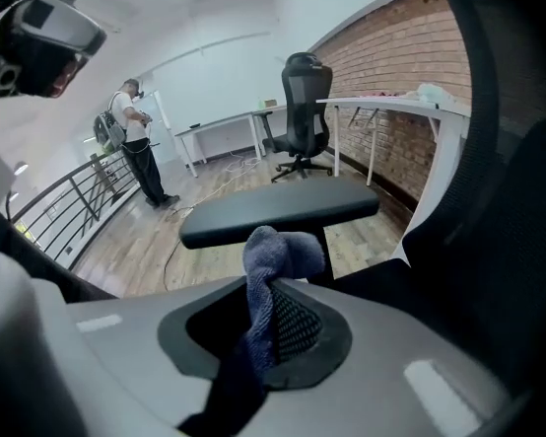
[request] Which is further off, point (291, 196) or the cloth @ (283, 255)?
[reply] point (291, 196)
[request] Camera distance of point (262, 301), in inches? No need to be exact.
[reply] 4 in
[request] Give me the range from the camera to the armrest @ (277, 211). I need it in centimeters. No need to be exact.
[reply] 16 cm
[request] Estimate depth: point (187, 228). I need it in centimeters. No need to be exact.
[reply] 15 cm
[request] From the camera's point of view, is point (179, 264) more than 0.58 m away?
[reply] yes
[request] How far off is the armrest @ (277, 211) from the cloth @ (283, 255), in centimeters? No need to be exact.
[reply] 6 cm
